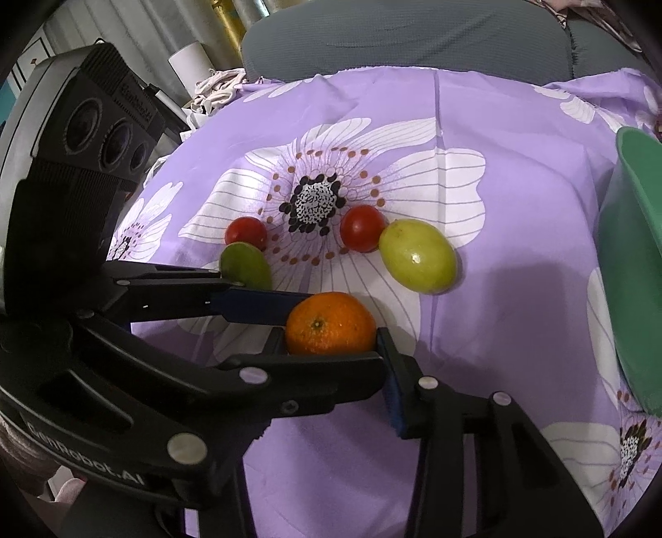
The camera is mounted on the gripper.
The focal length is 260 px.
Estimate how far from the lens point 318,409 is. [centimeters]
Estimated at 6.2cm.
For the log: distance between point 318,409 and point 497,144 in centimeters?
Roughly 23.6cm.
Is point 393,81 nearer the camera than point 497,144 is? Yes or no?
no
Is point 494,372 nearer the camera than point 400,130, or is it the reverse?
That would be point 494,372.
